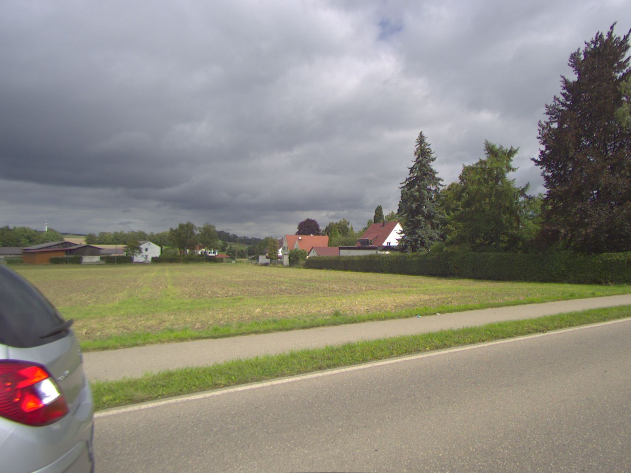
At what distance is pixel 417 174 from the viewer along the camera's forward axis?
63662 mm

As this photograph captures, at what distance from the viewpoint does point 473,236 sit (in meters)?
46.1

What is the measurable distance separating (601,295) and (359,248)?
5770 centimetres

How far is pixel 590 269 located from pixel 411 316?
25501 millimetres

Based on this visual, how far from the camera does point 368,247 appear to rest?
70679 millimetres

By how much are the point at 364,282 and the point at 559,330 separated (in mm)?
24971

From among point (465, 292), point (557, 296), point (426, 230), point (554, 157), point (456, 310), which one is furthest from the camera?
point (426, 230)

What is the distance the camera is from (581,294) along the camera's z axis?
16836 mm

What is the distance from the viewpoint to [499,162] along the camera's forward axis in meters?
44.8

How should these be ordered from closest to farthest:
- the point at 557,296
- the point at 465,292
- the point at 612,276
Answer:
the point at 557,296 → the point at 465,292 → the point at 612,276

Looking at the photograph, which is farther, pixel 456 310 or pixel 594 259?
pixel 594 259

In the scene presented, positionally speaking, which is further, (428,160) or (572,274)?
(428,160)

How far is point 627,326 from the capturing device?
7.20 metres

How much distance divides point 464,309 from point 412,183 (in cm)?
5638

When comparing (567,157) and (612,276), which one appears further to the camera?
(567,157)

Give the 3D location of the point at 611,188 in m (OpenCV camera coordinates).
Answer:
(23.96, -3.71, 30.36)

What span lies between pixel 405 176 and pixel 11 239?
66.5 m

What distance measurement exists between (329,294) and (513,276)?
2315cm

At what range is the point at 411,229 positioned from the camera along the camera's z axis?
215 ft

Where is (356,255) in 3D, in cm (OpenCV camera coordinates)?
(729, 319, 6811)

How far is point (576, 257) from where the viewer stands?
30.6 metres

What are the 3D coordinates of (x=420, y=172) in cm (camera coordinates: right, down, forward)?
(1815, -1050, 6598)

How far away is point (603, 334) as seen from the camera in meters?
6.34
